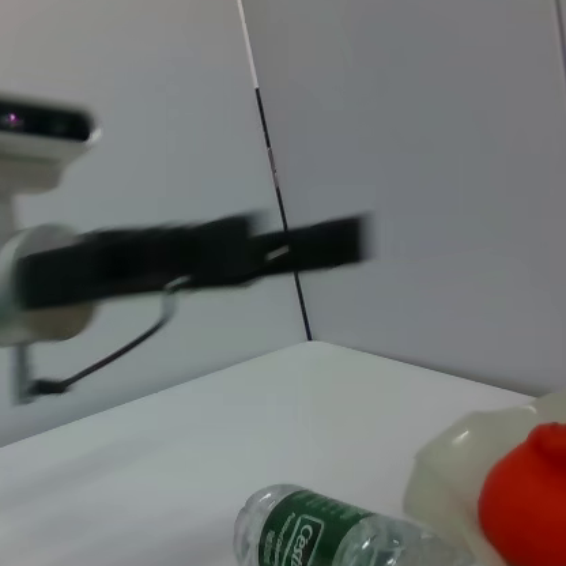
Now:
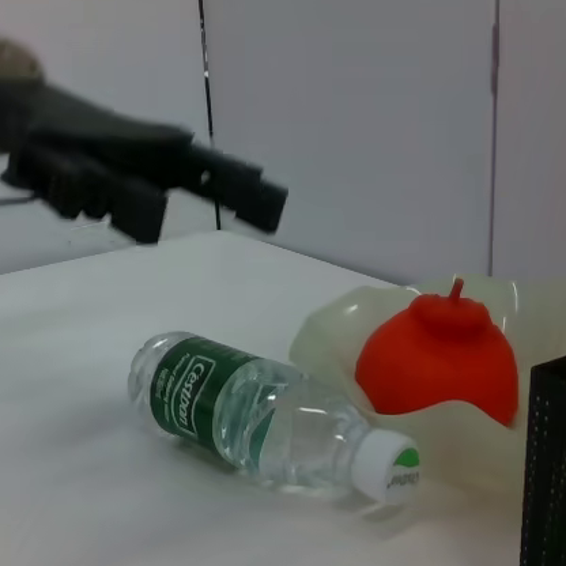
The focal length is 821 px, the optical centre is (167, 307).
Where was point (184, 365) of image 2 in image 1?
[291, 527]
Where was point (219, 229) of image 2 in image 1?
[309, 339]
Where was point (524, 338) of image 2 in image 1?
out of view
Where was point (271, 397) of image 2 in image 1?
[390, 562]
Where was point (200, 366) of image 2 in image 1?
[308, 528]
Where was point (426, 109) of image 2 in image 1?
[509, 209]
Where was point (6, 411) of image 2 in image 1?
out of view
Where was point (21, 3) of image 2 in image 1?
[88, 151]
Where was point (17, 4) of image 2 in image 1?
[85, 153]
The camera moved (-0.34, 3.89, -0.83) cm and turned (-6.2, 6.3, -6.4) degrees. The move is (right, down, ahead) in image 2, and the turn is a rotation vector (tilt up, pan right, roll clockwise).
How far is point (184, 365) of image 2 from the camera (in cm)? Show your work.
In image 1: (291, 527)
Lens distortion: small
Without the rotation = (291, 527) rotated by (6.2, -6.3, 6.4) degrees = (179, 440)
Disparity in y = 440 - 365 = 75 px
Pixels from centre = 440 - 307 = 133 px
Depth = (focal length * move down - pixels from centre * move ahead) / disparity = (821 * 3.89 - 133 * (-0.83)) / 75 = (3193.69 - (-110.39)) / 75 = 3304.08 / 75 = 44.1 cm
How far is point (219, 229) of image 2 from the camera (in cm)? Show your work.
In image 1: (309, 339)
Lens distortion: small
Without the rotation = (309, 339) rotated by (6.2, -6.3, 6.4) degrees = (218, 261)
Disparity in y = 261 - 229 = 32 px
Pixels from centre = 261 - 307 = -46 px
Depth = (focal length * move down - pixels from centre * move ahead) / disparity = (821 * 3.89 - (-46) * (-0.83)) / 32 = (3193.69 - 38.18) / 32 = 3155.51 / 32 = 98.6 cm
